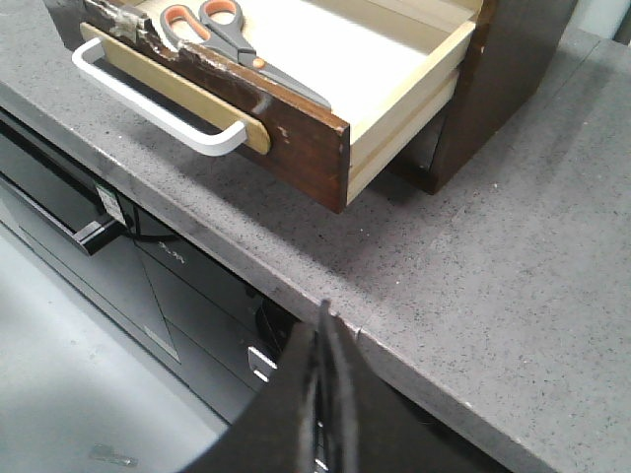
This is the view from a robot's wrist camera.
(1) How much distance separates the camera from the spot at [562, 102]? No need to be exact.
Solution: Maybe 60 cm.
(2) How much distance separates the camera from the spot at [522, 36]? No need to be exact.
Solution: Maybe 43 cm.
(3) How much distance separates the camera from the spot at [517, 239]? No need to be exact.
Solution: Maybe 46 cm.
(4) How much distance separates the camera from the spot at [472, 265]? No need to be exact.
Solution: Maybe 44 cm.
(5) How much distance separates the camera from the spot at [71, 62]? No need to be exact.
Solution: Maybe 61 cm.
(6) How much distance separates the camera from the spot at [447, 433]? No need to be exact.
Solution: Maybe 41 cm.
